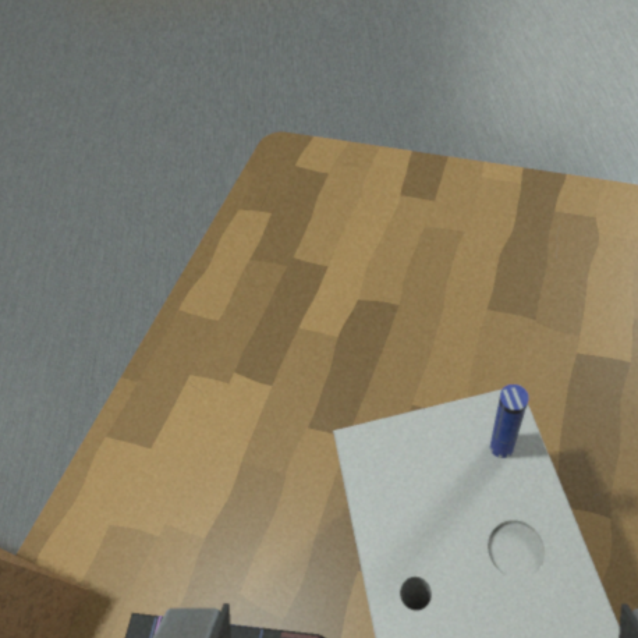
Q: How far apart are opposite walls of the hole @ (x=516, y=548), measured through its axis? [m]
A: 0.017 m
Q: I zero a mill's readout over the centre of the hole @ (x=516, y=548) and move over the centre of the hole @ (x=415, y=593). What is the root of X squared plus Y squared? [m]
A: 0.033 m
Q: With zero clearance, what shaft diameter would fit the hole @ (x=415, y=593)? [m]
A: 0.009 m
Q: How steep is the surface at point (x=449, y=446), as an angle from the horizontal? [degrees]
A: 0 deg
